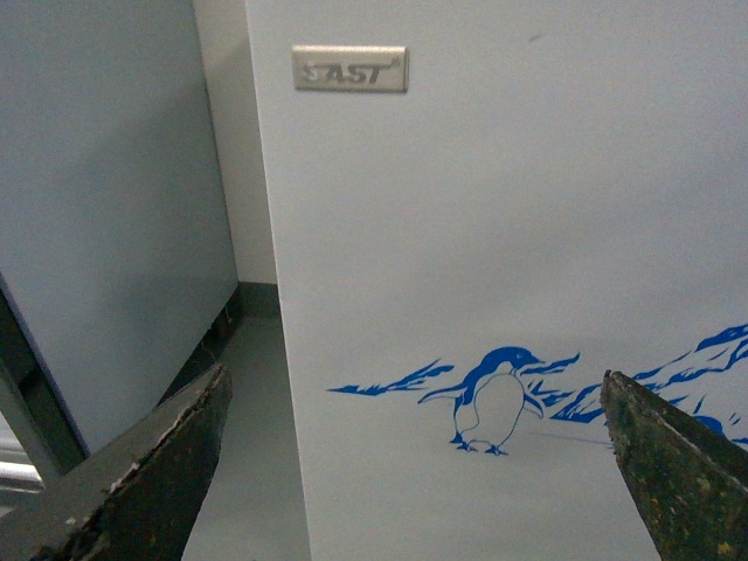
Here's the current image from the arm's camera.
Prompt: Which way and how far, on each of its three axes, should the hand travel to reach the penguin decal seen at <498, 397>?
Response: right: 9.5 cm; down: 20.2 cm; forward: 21.0 cm

